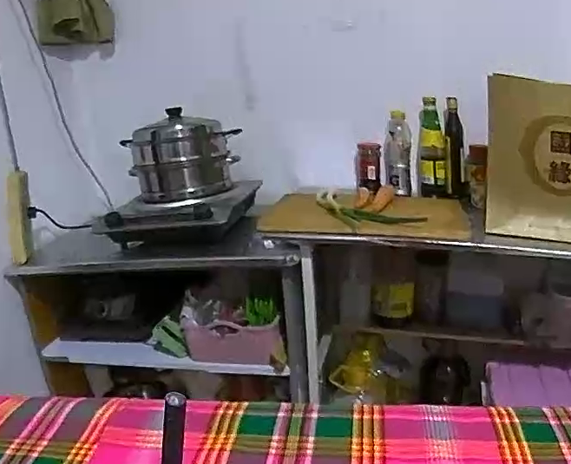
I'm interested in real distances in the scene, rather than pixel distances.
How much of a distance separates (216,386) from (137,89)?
919mm

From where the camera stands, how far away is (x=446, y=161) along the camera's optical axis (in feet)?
4.494

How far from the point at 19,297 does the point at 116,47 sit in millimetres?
816

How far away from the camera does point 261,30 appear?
1439 millimetres

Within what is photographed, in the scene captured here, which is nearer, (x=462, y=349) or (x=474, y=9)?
(x=474, y=9)

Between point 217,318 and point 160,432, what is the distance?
69.0cm

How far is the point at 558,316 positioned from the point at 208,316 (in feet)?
3.008

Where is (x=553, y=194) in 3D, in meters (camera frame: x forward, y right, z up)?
(0.963, 0.529, 0.103)

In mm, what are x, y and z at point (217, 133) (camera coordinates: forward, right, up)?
(1269, -154, 240)

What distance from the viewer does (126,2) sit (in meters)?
1.481

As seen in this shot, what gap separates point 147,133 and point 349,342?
773mm

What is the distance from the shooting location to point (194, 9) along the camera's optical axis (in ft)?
4.779

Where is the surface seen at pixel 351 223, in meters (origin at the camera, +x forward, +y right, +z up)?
(1.076, 0.133, 0.021)

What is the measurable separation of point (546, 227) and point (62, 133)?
1.268 metres

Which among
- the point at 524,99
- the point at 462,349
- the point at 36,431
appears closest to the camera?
the point at 36,431

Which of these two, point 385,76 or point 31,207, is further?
point 385,76

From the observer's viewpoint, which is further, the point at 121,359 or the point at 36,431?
the point at 121,359

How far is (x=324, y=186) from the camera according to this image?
59.69 inches

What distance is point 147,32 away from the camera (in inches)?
59.02

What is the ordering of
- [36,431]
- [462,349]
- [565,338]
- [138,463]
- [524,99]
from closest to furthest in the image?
[138,463] < [36,431] < [524,99] < [565,338] < [462,349]

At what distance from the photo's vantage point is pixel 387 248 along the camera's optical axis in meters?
1.377

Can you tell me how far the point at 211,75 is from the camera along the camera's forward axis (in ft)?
4.925

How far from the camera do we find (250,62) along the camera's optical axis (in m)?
1.468
